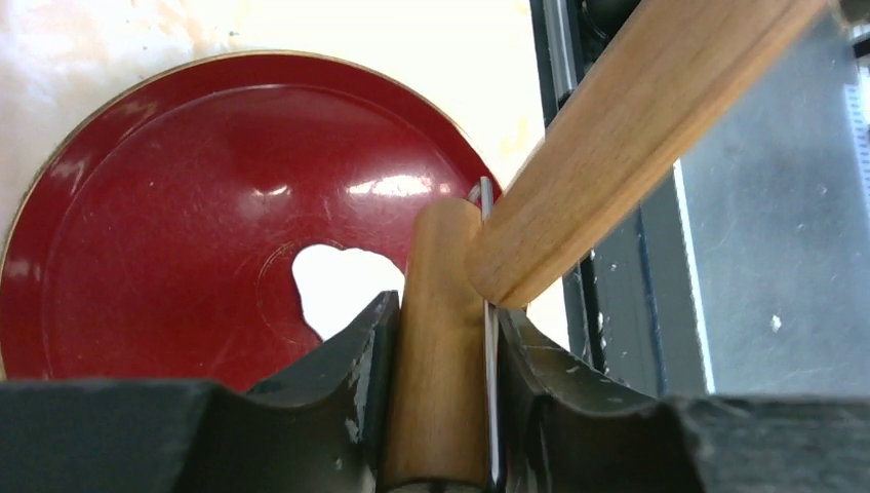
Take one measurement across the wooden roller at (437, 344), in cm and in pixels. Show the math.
Physical span ≈ 2.3 cm
Opposite edges: (396, 344), (482, 344)
Span in pixels = 482 - 396 = 86 px
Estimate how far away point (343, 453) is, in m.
0.08
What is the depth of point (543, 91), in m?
0.40
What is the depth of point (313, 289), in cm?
28.4
